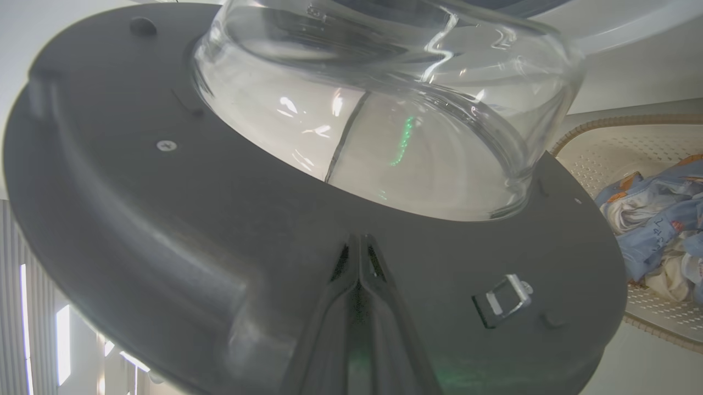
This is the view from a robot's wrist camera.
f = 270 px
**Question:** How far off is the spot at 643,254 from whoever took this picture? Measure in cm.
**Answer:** About 33.1 cm.

